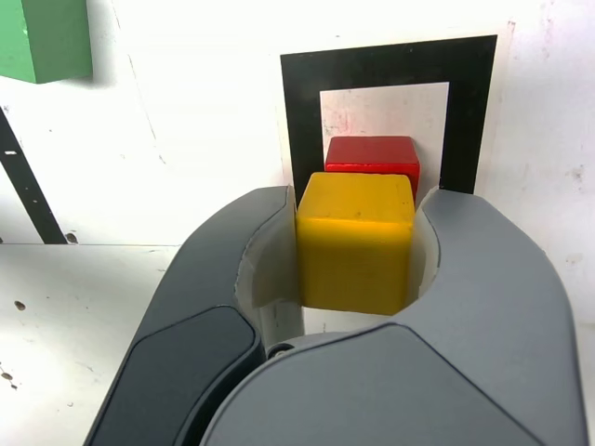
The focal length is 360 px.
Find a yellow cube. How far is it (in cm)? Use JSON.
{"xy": [354, 238], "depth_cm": 11.5}
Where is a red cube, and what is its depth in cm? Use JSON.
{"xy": [372, 152], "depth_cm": 16.6}
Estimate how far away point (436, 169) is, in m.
0.191
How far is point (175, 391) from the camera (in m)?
0.061
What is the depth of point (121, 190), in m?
0.228
